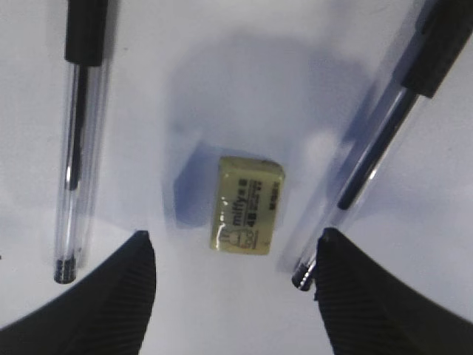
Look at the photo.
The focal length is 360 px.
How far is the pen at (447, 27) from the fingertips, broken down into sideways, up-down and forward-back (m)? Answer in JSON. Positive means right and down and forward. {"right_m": 0.062, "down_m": -0.065, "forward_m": 0.012}
